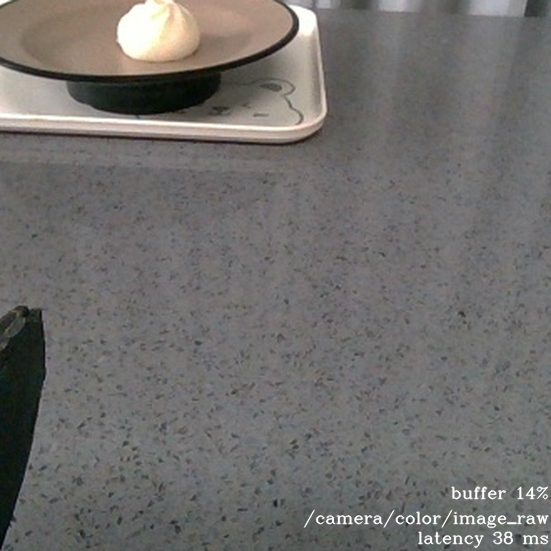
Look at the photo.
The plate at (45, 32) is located 44 centimeters from the end effector's fingertips.
